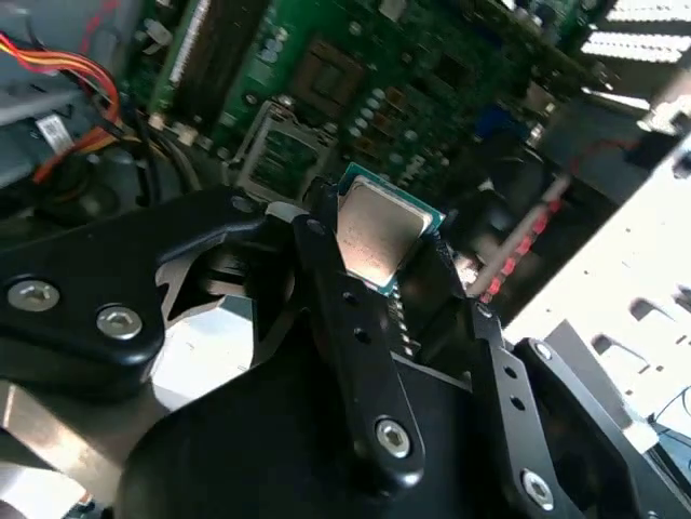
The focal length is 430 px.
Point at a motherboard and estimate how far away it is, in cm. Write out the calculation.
Location: (276, 85)
Edges: (138, 100), (558, 100)
Size in pixels = 558 - 138 = 420 px
Physical size ≈ 27.5 cm
Depth = focal length × physical size / size in pixels = 430 × 27.5 / 420 = 28.2 cm
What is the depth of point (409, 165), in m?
0.31
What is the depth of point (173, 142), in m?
0.30
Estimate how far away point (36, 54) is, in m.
0.23
